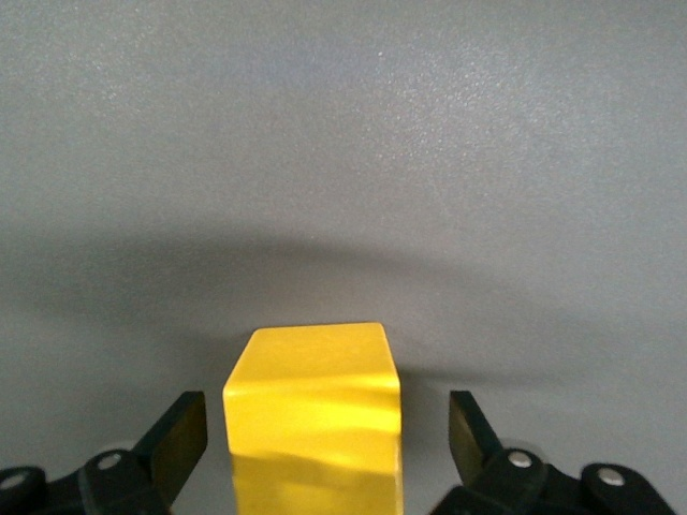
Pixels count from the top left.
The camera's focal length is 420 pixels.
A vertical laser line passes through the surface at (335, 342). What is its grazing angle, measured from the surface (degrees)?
Approx. 0 degrees.
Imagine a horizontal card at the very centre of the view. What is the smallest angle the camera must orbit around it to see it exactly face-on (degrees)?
Approx. 9 degrees.
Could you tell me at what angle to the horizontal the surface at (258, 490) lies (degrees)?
Approx. 1 degree.
